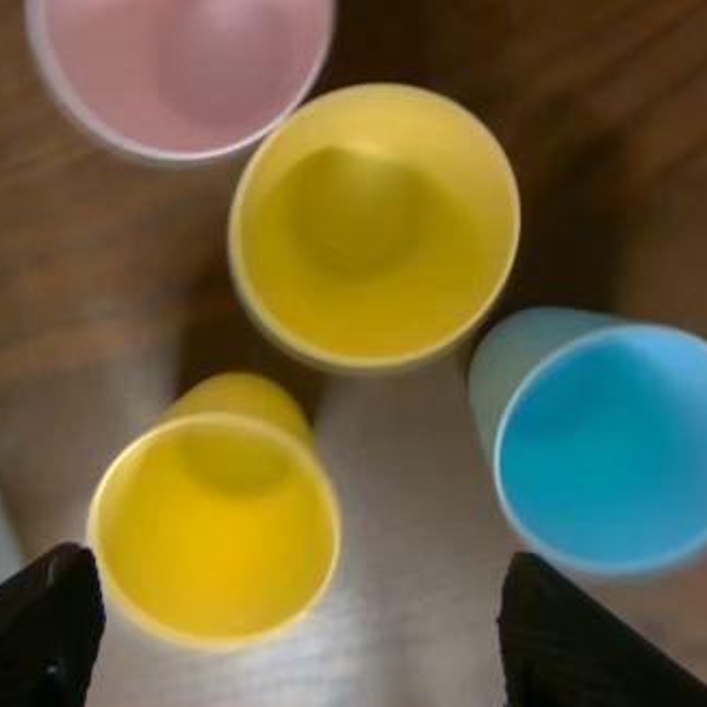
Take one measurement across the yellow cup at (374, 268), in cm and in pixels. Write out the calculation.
True size ≈ 7.5 cm
Edge pixels: (374, 85), (374, 369)
Apparent size = 369 - 85 = 284 px
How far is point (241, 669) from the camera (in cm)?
31.9
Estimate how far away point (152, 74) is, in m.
0.253
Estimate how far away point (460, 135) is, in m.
0.188
